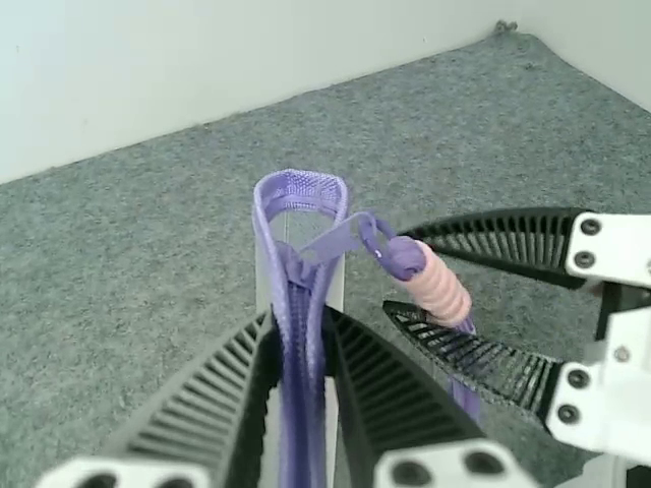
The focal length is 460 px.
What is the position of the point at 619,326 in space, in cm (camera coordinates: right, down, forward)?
(8.2, 2.3, 12.7)

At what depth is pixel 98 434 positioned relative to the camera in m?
0.33

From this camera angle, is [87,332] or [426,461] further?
[87,332]

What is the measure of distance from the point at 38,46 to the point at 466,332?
0.46m

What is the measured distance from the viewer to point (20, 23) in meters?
0.41

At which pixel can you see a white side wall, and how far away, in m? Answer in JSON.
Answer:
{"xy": [609, 45], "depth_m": 0.650}

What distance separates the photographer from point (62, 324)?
0.39 metres

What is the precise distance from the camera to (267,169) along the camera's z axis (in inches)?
20.46

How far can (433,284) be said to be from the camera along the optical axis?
16.0 centimetres

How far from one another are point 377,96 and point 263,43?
0.17 meters

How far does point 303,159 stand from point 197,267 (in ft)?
0.61

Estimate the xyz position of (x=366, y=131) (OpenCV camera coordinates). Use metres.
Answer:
(0.053, -0.141, 0.573)

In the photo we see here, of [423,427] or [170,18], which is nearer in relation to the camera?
[423,427]

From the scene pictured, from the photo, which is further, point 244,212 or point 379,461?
point 244,212

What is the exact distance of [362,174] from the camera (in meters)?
0.52

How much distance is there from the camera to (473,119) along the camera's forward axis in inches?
23.65

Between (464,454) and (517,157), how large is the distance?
0.54 metres

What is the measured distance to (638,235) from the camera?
13.4 cm
